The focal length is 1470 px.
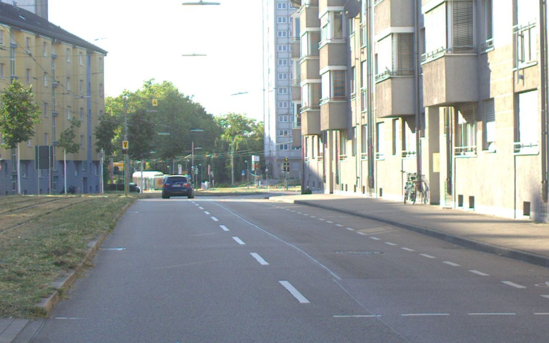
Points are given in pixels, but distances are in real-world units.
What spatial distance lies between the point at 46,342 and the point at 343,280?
7398 millimetres

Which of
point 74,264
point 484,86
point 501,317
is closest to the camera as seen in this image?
point 501,317

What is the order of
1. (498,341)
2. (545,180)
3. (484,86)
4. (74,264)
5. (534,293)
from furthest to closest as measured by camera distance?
1. (484,86)
2. (545,180)
3. (74,264)
4. (534,293)
5. (498,341)

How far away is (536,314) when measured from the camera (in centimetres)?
1559

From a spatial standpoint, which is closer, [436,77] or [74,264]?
[74,264]

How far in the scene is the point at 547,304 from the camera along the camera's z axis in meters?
16.7

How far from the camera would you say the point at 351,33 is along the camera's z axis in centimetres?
6810

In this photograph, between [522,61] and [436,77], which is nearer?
[522,61]

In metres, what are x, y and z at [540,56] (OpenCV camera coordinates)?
(6.13, -2.64, 33.97)

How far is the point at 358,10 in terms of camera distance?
62567 mm

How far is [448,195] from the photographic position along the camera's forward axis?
47.1 metres

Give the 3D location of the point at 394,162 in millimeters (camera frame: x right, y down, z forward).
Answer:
(4690, -339, 57384)

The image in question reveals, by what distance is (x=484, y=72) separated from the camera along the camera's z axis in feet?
130

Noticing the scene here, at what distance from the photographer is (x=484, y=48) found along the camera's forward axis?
3967cm

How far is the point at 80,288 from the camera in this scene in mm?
18534

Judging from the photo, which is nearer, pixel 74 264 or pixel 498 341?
pixel 498 341

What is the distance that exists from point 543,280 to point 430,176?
28664 mm

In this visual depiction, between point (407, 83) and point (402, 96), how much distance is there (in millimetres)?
555

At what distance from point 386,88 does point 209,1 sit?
7963 mm

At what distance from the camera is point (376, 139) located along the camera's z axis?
63430 millimetres

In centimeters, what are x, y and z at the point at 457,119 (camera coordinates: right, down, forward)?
(553, -156, 4450)

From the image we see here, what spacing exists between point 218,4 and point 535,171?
27.0m

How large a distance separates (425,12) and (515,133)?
13230 mm
